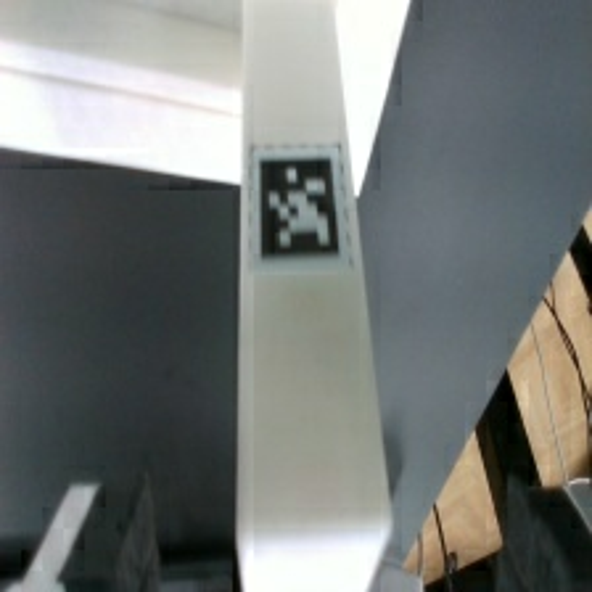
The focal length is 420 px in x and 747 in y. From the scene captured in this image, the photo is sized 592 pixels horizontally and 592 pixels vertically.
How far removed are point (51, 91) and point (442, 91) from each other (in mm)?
180

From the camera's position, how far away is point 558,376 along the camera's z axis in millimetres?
1715

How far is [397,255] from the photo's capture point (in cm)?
26.8

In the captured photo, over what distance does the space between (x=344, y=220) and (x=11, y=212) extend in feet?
0.640

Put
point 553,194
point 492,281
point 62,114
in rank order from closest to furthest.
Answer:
point 62,114 < point 553,194 < point 492,281

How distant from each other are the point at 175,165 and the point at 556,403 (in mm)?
2011

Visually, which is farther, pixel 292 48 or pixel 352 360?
pixel 292 48

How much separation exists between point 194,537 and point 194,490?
5.4cm

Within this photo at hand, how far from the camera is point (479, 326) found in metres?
0.313

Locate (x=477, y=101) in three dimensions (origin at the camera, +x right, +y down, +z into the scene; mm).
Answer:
(95, -57, 224)

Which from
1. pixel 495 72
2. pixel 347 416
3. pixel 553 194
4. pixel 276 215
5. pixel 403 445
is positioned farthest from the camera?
pixel 403 445

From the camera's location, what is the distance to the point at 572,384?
1.758m

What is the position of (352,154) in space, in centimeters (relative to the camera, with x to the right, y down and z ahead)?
(2.4, -3.6, 19.4)

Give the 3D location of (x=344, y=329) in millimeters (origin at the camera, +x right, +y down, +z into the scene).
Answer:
(11, 5, 101)

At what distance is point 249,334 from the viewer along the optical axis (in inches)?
3.91

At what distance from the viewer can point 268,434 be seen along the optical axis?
0.296 ft

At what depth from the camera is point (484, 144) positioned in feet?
0.779

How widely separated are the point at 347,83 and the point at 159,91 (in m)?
0.077

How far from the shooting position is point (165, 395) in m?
0.303

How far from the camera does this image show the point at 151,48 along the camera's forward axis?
0.553 ft

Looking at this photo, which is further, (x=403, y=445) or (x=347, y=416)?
(x=403, y=445)

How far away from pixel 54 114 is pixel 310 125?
0.110m

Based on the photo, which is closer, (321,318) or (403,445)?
(321,318)
